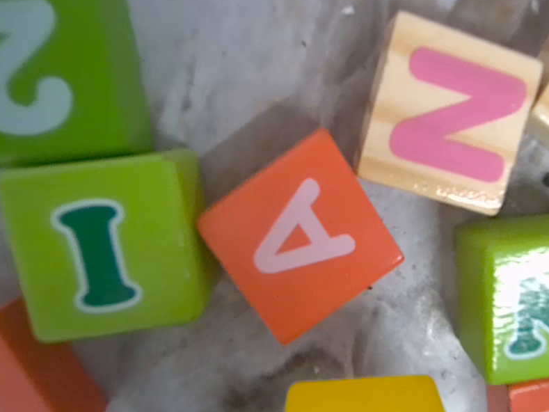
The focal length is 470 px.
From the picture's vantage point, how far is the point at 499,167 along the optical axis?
0.085 m

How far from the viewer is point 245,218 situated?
0.090 meters

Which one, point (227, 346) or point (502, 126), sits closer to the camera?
point (502, 126)

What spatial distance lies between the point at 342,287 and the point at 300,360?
0.092ft

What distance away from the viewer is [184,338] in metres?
0.111

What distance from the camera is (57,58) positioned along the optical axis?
8.8cm

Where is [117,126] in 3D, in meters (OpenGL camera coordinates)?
(-0.025, 0.013, -0.089)

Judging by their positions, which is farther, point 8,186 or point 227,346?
point 227,346

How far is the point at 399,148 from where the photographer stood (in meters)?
0.087

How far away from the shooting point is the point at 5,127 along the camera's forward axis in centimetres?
9.1

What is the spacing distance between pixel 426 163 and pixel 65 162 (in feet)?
0.213

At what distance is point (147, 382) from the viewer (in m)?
0.114

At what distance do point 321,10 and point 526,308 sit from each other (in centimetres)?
7.0

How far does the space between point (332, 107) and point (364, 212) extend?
2.4 centimetres

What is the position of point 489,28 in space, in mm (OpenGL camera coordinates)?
(46, 36, -94)

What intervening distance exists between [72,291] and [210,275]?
0.023 m

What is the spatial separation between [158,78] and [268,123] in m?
0.023

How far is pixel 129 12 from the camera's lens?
0.330 feet

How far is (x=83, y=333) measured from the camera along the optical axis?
0.303ft

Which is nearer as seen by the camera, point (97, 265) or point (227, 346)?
point (97, 265)

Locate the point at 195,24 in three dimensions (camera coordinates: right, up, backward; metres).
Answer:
(-0.014, 0.033, -0.100)
